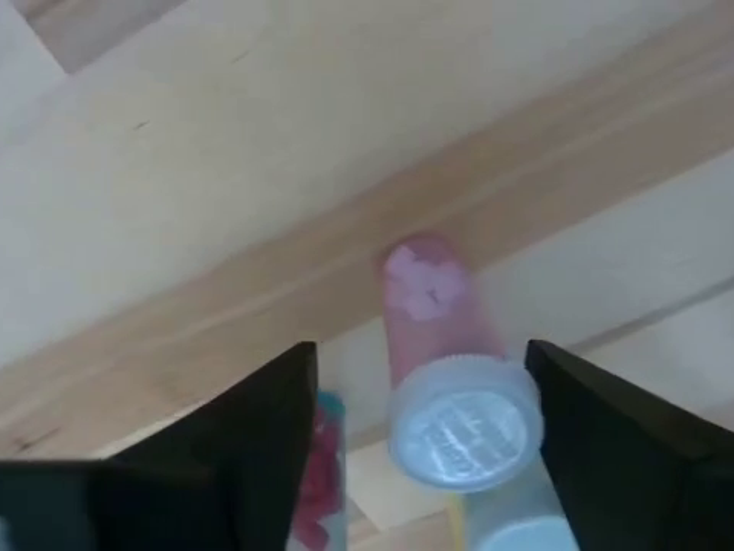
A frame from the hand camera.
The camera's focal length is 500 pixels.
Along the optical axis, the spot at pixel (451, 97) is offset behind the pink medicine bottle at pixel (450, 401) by four centimetres.
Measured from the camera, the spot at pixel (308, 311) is fourteen centimetres away.
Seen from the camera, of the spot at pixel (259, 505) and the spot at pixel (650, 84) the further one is the spot at pixel (650, 84).
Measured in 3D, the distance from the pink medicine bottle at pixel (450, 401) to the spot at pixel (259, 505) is three centimetres.
